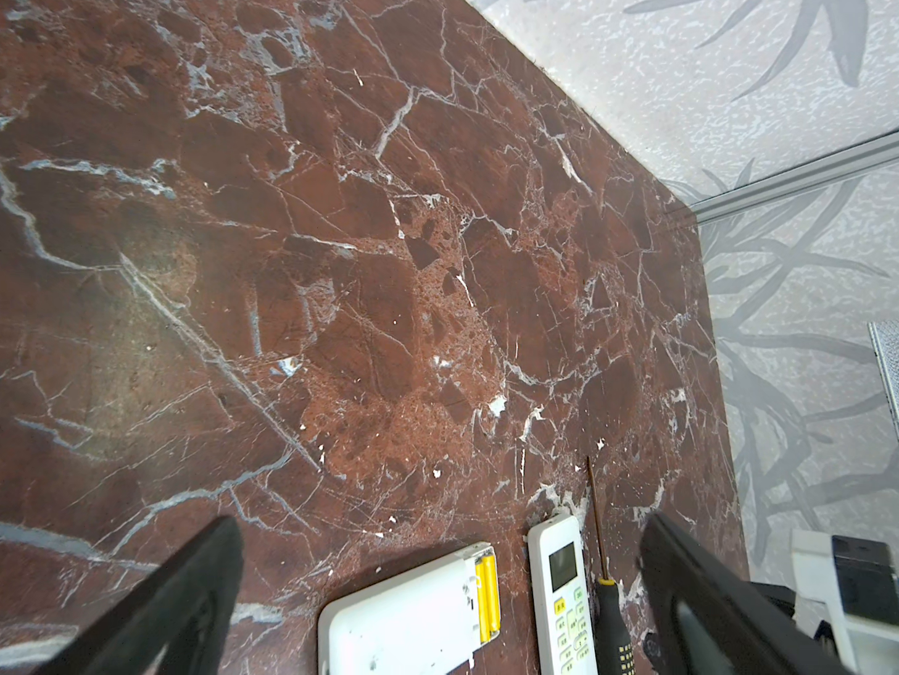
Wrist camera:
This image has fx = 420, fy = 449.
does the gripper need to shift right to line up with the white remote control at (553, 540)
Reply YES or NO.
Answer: YES.
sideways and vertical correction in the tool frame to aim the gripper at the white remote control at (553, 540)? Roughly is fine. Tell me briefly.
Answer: You'd move 9 cm to the right and 21 cm down.
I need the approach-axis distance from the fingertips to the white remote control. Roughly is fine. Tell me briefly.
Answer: Estimated 15 cm.
